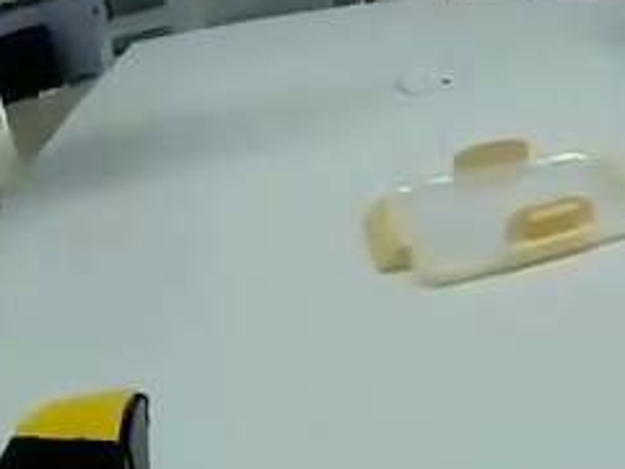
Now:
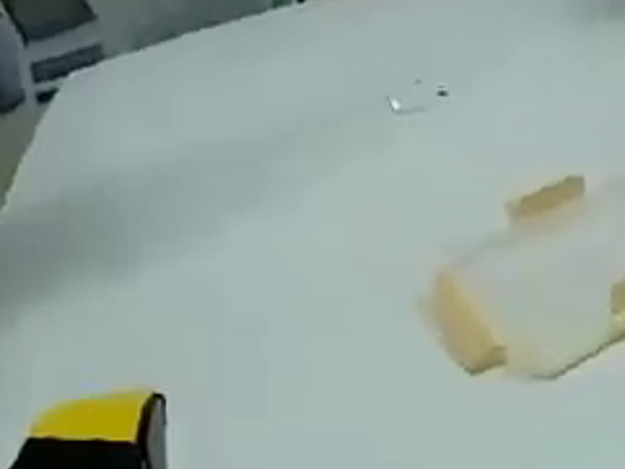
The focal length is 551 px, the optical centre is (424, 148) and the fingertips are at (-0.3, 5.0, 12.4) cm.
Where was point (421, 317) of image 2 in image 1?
[357, 231]
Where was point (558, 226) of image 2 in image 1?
[494, 178]
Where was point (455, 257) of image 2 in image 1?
[396, 190]
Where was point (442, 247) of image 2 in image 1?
[390, 182]
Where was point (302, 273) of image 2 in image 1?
[279, 196]
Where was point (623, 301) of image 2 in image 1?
[520, 233]
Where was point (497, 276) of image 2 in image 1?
[423, 205]
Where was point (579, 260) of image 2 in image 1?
[498, 201]
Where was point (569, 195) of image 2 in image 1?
[511, 156]
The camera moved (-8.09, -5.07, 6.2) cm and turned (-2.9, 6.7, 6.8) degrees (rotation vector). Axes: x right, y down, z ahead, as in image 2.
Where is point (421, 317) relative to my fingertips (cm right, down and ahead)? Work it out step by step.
Match in image 1: (357, 231)
Lens distortion: small
With the camera's turn undone = (357, 231) rotated by (2.9, -6.7, -6.8) degrees = (300, 215)
Disparity in x = 300 - 421 = -121 px
Pixels from centre = 300 - 424 = -124 px
Depth = (focal length * move right - pixels from centre * move ahead) / disparity = (551 * (-8.09) - (-124) * 6.2) / (-121) = (-4457.59 - (-768.8)) / (-121) = -3688.79 / (-121) = 30.5 cm
Right of the camera: about -0.2 cm
Down from the camera: about 9.7 cm
Offset = (right, down, depth) - fingertips = (-0.2, 9.7, 30.5) - (-0.3, 5.0, 12.4) = (0.1, 4.7, 18.1) cm
Between the fingers? no
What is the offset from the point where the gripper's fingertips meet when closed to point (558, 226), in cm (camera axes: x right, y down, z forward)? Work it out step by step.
Match in image 1: (494, 178)
Lens distortion: small
With the camera's turn undone = (494, 178) rotated by (2.9, -6.7, -6.8) degrees = (431, 145)
Disparity in x = 431 - 558 = -127 px
Pixels from centre = 431 - 424 = 7 px
Depth = (focal length * move right - pixels from centre * move ahead) / disparity = (551 * (-8.09) - 7 * 6.2) / (-127) = (-4457.59 - 43.4) / (-127) = -4500.99 / (-127) = 35.4 cm
Right of the camera: about 8.9 cm
Down from the camera: about 5.2 cm
Offset = (right, down, depth) - fingertips = (8.9, 5.2, 35.4) - (-0.3, 5.0, 12.4) = (9.2, 0.2, 23.0) cm
Between the fingers? no
